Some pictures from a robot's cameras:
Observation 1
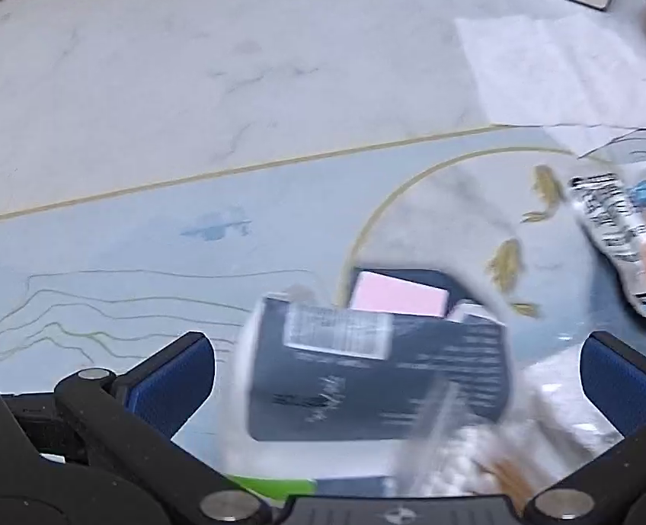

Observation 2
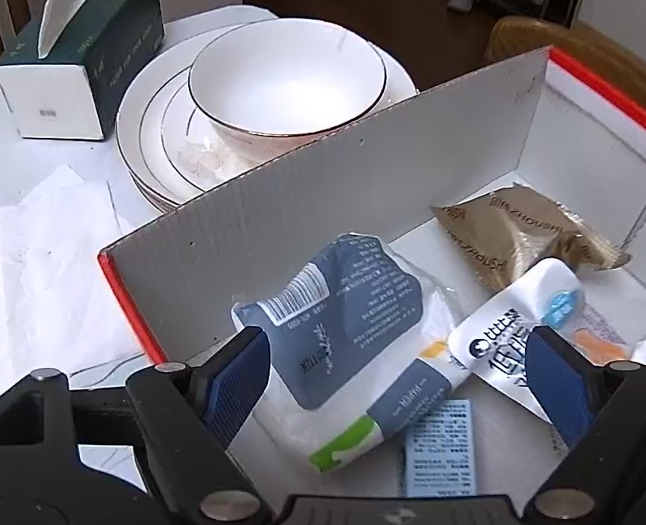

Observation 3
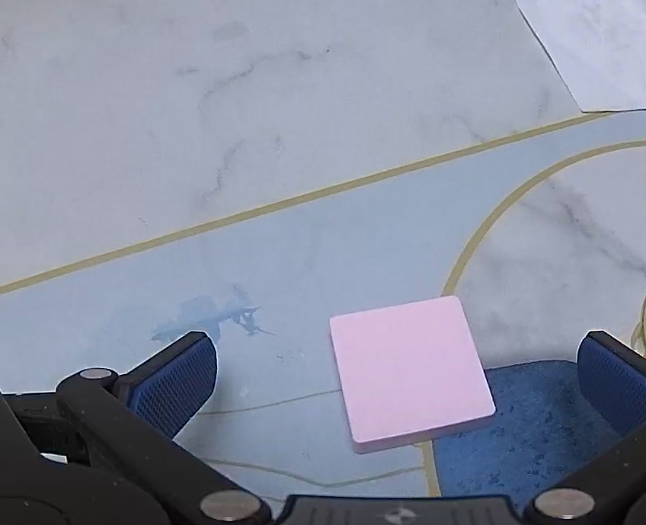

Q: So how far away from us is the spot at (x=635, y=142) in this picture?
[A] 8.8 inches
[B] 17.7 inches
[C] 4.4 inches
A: A
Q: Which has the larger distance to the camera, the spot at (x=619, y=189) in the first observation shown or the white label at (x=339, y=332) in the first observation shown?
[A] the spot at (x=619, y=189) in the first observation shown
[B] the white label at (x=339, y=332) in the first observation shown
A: A
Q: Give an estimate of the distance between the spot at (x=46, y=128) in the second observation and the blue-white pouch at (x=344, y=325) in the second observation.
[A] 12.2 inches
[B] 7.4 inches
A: A
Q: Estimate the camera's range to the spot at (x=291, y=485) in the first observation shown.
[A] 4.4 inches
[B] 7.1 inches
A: B
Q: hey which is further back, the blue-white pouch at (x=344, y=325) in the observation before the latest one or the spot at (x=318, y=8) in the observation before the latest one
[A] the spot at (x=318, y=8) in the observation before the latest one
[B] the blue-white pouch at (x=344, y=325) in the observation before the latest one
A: A
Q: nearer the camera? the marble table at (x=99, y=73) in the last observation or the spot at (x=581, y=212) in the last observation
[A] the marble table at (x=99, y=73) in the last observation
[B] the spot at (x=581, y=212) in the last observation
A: B
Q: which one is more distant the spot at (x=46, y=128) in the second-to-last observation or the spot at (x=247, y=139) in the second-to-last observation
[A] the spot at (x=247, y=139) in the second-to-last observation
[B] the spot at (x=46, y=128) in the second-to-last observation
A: B
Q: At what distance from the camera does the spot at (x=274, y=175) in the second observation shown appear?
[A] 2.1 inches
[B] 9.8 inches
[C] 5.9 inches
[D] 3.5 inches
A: B
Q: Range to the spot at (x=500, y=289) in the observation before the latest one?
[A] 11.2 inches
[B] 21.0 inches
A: A
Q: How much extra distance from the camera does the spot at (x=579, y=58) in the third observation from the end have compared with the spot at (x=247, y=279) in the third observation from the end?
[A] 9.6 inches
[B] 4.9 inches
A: B
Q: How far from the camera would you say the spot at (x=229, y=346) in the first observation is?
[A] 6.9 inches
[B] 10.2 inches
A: B
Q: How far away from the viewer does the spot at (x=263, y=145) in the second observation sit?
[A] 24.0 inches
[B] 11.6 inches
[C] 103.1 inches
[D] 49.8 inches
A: B
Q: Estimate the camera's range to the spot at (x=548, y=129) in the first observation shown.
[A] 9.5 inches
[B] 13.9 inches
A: B
